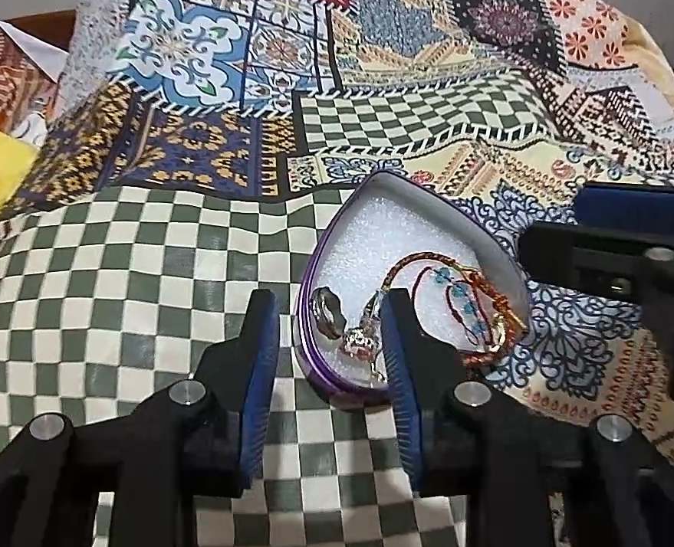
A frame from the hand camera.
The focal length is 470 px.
From this vantage point, how far off is the spot at pixel [368, 40]? Roughly is fine. Answer in a sentence.
The z-distance from the camera to the spot at pixel [368, 40] is 45 centimetres.
which one is more distant the spot at pixel [376, 143] or the spot at pixel [617, 408]
Answer in a sentence.
As for the spot at pixel [376, 143] and the spot at pixel [617, 408], the farther away is the spot at pixel [376, 143].
Check whether the spot at pixel [338, 388] lies at a greater depth than the spot at pixel [219, 74]. Write 1 for yes and 0 for no.
0
Compared with the spot at pixel [619, 178], is the spot at pixel [458, 258] closer to the camera? Write 1 for yes and 0 for no.
1
